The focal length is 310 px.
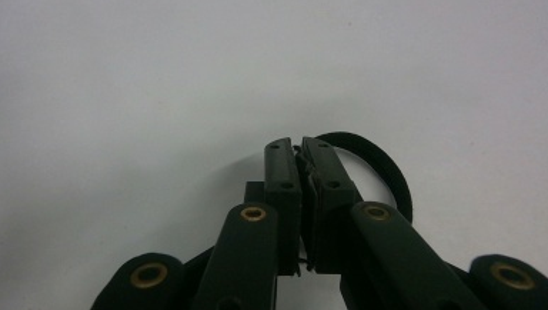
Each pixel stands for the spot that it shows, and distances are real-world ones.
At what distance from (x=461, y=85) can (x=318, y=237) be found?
5.01 inches

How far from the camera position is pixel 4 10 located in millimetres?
155

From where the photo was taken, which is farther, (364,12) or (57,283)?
(364,12)

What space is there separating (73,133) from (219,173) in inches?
2.53

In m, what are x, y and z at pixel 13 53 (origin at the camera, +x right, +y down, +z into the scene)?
(-0.124, -0.048, 0.143)

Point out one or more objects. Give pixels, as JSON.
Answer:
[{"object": "black ring", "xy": [381, 170]}]

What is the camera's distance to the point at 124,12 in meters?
0.162

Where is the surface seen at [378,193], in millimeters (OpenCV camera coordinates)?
(37, 14, 110)

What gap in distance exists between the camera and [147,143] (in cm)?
12.8

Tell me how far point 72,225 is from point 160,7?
11.9 cm

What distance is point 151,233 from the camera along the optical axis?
0.368 ft

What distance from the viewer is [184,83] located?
144 millimetres

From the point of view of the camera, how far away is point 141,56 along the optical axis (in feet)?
0.488

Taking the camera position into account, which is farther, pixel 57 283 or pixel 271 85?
pixel 271 85

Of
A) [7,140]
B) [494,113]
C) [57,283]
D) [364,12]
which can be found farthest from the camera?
[364,12]

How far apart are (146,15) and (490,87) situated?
18.3 cm

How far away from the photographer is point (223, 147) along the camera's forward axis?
13.0 centimetres

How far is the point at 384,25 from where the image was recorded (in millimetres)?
174
